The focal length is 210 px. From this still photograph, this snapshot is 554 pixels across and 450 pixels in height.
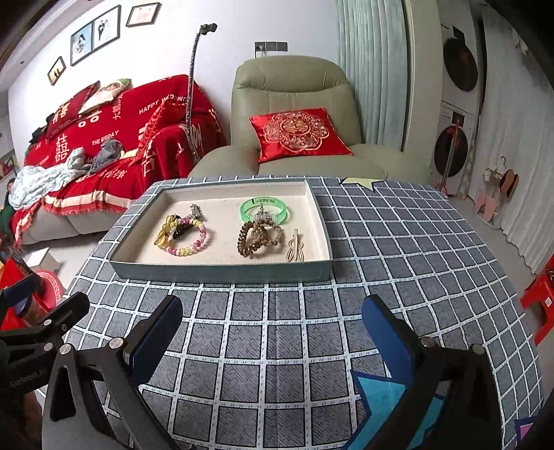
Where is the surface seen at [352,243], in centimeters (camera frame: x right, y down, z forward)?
(11.7, 1.0, 29.3)

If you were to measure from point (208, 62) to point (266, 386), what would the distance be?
190.5cm

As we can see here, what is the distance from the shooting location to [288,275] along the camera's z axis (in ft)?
0.769

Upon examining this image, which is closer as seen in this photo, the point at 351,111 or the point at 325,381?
the point at 325,381

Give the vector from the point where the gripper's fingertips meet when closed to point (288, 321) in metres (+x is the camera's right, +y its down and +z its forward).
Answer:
(0.016, 0.050, 0.076)

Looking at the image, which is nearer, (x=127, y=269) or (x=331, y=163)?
(x=127, y=269)

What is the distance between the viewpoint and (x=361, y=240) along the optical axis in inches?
11.73

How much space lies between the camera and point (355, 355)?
0.555 feet

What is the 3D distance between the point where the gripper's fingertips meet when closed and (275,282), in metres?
0.116

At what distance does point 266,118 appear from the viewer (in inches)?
38.30

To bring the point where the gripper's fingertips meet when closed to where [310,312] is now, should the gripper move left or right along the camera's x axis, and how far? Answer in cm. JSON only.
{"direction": "right", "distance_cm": 4.0}

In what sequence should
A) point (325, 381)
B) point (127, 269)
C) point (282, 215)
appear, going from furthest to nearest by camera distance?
point (282, 215) → point (127, 269) → point (325, 381)

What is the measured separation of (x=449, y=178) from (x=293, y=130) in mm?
1635

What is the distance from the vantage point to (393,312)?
201 millimetres

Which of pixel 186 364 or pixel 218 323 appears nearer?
pixel 186 364

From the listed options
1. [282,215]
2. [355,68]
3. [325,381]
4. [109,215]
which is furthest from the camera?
[355,68]

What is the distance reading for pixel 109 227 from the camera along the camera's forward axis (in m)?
1.043

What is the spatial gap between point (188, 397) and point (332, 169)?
77.8cm

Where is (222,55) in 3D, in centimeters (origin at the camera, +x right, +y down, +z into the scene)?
(-38.3, -142.1, 119.3)

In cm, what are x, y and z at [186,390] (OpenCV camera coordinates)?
(-7.7, 14.1, 14.6)

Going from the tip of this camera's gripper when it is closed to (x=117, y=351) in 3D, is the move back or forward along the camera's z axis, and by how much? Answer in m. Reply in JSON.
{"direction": "back", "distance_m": 0.073}

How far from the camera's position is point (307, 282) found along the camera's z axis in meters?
0.245

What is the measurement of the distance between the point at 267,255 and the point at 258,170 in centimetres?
59.0

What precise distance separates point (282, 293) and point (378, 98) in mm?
1263

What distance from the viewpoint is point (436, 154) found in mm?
1233

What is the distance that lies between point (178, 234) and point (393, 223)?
1.177 feet

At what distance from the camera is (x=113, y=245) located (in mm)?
303
